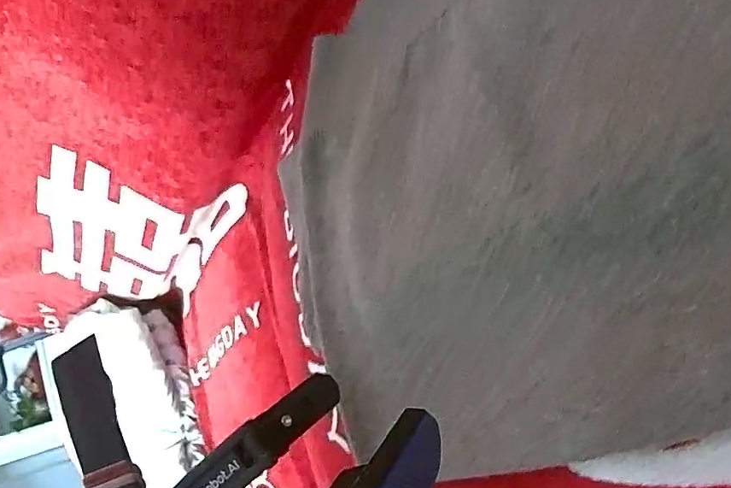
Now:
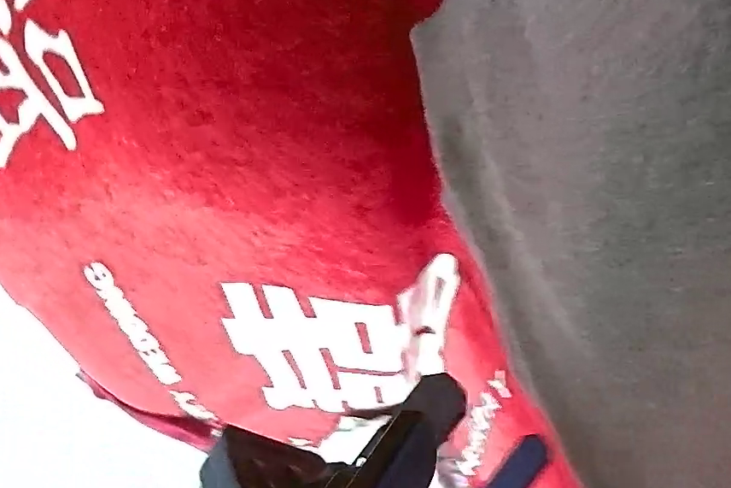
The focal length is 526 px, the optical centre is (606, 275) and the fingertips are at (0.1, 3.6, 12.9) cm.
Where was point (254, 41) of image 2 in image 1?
out of view
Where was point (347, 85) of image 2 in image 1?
[247, 47]
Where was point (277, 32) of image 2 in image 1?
out of view
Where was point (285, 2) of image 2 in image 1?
out of view
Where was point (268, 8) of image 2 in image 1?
out of view
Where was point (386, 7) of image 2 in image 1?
[304, 2]
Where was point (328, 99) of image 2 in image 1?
[228, 52]
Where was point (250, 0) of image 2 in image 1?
out of view
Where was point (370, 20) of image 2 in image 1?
[289, 8]
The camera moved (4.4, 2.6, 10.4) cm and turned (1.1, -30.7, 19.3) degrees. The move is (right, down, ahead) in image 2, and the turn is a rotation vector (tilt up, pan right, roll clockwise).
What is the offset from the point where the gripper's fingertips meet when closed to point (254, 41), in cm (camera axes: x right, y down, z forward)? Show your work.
In image 1: out of view, so can't triangulate
Depth by eye ≈ 21.8 cm
Right of the camera ≈ -19.2 cm
Down from the camera ≈ -12.8 cm
Offset = (right, down, depth) - fingertips = (-19.2, -12.8, 21.8) - (0.1, 3.6, 12.9) = (-19.3, -16.4, 8.9) cm
If I closed now, would that point be between the fingertips? no
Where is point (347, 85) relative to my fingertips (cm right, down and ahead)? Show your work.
In image 1: (247, 47)
Lens distortion: too large to triangulate
Depth by eye ≈ 27.7 cm
Right of the camera ≈ -15.7 cm
Down from the camera ≈ -11.6 cm
Offset = (right, down, depth) - fingertips = (-15.7, -11.6, 27.7) - (0.1, 3.6, 12.9) = (-15.8, -15.2, 14.8) cm
If I closed now, would that point be between the fingertips? no
